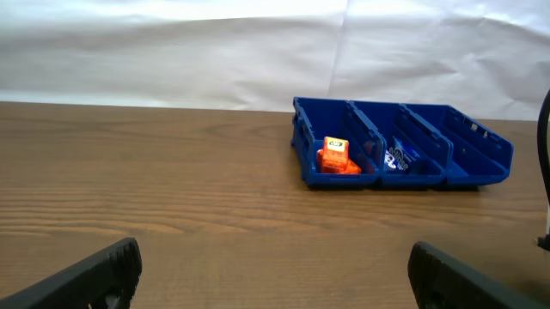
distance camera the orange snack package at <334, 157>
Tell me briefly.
Around 39.2 cm.

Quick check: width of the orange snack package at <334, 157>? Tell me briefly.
Close to 3.6 cm.

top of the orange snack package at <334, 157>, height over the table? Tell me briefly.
Its top is 5.2 cm up.

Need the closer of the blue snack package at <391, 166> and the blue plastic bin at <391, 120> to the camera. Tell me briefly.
Going with the blue snack package.

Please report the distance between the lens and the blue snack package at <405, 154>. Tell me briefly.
About 42.1 cm.

